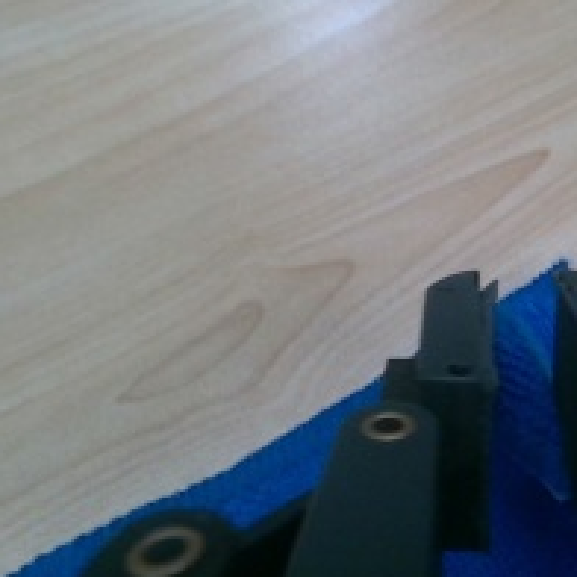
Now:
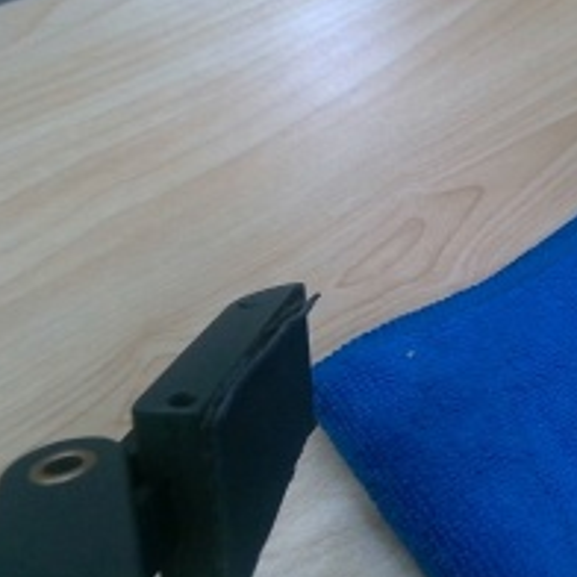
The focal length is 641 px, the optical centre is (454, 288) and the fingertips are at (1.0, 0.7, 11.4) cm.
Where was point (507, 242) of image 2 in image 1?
[371, 349]
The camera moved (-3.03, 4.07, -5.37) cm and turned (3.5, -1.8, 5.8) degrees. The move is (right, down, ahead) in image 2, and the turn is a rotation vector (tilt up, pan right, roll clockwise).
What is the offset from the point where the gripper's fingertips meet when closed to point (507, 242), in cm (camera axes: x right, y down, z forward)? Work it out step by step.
Match in image 1: (371, 349)
Lens distortion: small
Without the rotation = (371, 349) rotated by (-3.5, 1.8, -5.8) degrees = (399, 396)
Disparity in y = 396 − 242 = 154 px
Pixels from centre = 396 − 288 = 108 px
Depth = (focal length × move down − pixels from centre × move ahead) / disparity = (641 × 4.07 − 108 × (-5.37)) / 154 = (2608.87 − (-579.96)) / 154 = 3188.83 / 154 = 20.7 cm
Right of the camera = (x − centre x) × depth / focal length = (507 − 454) × 20.7 / 641 = 1.7 cm
Down from the camera = (y − centre y) × depth / focal length = (242 − 288) × 20.7 / 641 = -1.5 cm
From the fingertips = (right, down, depth) − fingertips = (1.7, -1.5, 20.7) − (1.0, 0.7, 11.4) = (0.7, -2.2, 9.3) cm
Between the fingers? no
